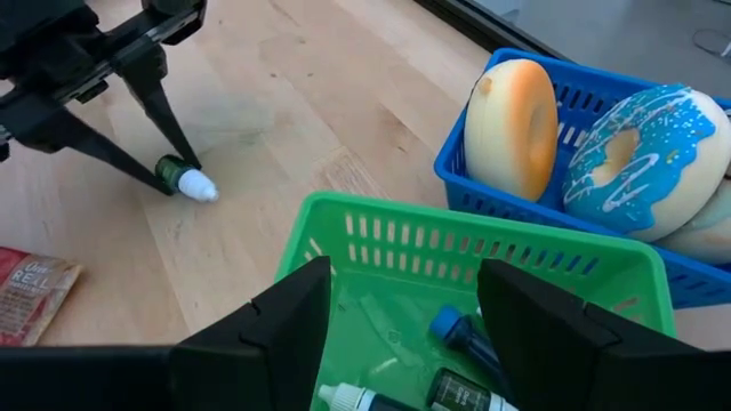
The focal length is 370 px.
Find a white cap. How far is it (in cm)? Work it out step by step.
Position in the image: (197, 186)
Endpoints: (180, 177), (218, 196)
Apparent span = √((218 - 180)² + (196 - 177)²) = 42 px
Actual span ≈ 2.6 cm
Distance from the camera = focal length · actual span / apparent span = 370 · 2.6 / 42 = 22.9 cm
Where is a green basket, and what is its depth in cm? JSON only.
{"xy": [407, 250], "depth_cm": 18.7}
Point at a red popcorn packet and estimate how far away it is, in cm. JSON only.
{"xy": [39, 277], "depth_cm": 20.8}
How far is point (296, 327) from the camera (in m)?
0.072
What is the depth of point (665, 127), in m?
0.160
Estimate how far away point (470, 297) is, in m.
0.198
